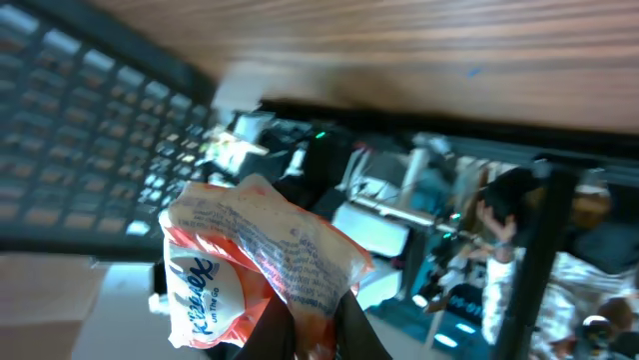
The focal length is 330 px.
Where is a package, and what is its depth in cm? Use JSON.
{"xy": [254, 249], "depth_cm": 8.7}
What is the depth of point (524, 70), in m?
0.195
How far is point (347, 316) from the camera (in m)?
0.070
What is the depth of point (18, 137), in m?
0.319
